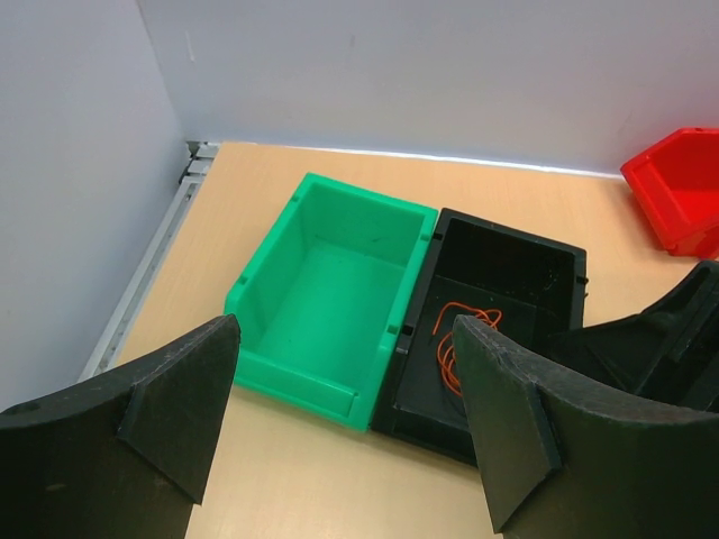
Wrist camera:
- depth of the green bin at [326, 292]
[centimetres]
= 40.0
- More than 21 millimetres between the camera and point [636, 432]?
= Yes
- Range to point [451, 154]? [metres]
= 0.527
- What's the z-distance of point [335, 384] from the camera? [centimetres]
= 30.4
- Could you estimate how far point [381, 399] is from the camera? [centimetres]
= 29.3
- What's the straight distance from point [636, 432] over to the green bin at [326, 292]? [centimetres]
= 35.4
